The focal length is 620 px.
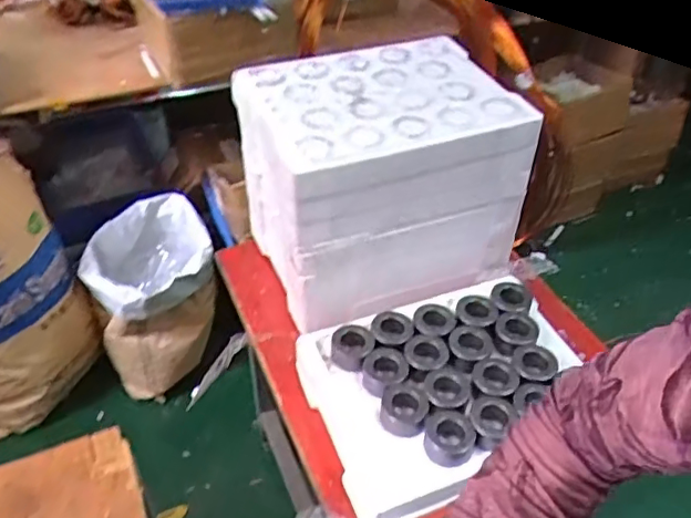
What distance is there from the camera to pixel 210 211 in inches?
68.15

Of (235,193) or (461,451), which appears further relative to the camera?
(235,193)

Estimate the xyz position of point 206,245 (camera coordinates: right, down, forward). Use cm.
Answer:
(-36.0, -3.6, 161.3)

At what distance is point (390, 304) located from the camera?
1019mm

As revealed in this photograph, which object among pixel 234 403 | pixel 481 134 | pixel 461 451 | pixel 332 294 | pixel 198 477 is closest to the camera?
pixel 461 451

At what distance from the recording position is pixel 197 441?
1569mm

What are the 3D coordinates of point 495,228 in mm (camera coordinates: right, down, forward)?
(243, -49, 1006)

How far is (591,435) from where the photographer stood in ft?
1.30

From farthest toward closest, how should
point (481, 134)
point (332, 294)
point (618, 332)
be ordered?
point (618, 332) → point (332, 294) → point (481, 134)

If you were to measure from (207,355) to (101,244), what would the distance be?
407 mm

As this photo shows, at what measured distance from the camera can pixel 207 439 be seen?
5.197 feet

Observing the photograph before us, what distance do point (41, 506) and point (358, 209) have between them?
0.56 metres

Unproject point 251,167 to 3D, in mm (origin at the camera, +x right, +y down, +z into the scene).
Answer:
(-152, -149, 1014)

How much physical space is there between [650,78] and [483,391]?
1.83 m

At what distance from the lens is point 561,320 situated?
1.01 meters

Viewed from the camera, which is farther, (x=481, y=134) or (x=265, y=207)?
(x=265, y=207)

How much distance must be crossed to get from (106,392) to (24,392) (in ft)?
0.65

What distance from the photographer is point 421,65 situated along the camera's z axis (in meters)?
0.93

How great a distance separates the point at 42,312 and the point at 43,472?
0.73 metres

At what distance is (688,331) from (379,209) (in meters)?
0.58

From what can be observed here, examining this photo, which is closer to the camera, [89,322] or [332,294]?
[332,294]

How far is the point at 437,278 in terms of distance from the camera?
1.03 m

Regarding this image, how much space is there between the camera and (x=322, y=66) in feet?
3.21
